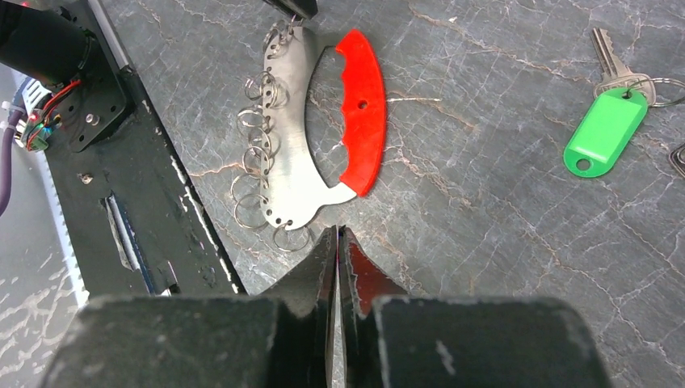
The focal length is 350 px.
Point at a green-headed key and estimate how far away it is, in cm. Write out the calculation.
Position in the image: (617, 112)
Edge pixels: (577, 174), (631, 89)
Apparent span = sqrt((631 - 577)**2 + (174 - 89)**2) = 101 px
Actual span ~ 4.9 cm
Depth = focal length * actual span / apparent span = 350 * 4.9 / 101 = 17.0 cm
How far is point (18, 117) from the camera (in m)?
0.358
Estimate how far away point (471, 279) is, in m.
0.183
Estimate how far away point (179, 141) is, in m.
0.277
